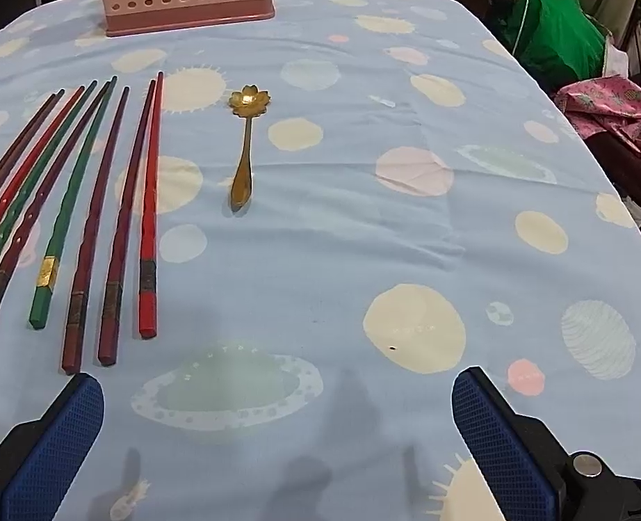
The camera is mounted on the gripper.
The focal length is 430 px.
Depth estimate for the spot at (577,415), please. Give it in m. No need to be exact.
0.17
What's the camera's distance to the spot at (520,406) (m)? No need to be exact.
0.17
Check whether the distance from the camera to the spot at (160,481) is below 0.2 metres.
yes
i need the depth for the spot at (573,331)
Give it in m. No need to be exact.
0.19
